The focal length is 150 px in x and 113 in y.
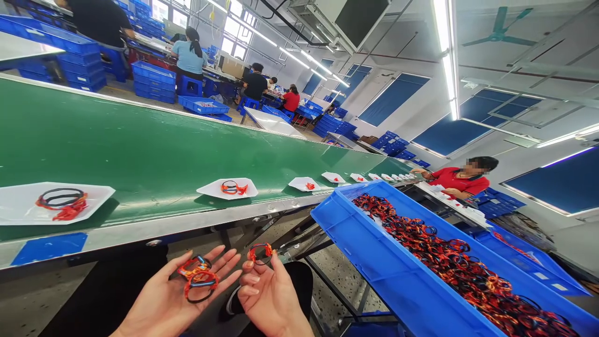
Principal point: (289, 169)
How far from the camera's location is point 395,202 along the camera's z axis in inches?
23.17

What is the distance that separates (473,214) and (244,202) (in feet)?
6.754

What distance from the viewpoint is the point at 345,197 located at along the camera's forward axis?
344mm

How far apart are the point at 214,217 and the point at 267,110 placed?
120.39 inches

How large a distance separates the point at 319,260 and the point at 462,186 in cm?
190.0

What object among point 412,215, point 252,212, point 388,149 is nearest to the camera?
point 252,212

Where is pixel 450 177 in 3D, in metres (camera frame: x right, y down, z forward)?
(1.878, 0.117, 1.705)

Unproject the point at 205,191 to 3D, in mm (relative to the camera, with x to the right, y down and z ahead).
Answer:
(-192, 66, 333)

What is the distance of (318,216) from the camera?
409mm

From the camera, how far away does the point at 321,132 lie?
4837mm

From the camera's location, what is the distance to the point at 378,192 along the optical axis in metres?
0.631

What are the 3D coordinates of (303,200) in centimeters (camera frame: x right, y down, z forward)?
(4.9, 15.1, 54.2)

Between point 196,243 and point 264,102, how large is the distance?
15.065 feet

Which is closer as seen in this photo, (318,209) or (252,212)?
(252,212)

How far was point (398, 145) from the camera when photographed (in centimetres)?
654.3

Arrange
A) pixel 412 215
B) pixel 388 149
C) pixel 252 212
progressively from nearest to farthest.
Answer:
pixel 252 212 → pixel 412 215 → pixel 388 149

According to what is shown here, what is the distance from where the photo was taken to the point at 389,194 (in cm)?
60.7

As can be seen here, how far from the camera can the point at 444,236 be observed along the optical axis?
0.510 m

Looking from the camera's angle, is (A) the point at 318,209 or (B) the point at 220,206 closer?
(B) the point at 220,206

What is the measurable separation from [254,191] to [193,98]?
115.63 inches

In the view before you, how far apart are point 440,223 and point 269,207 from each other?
0.597 m

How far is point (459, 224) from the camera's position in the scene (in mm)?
1544
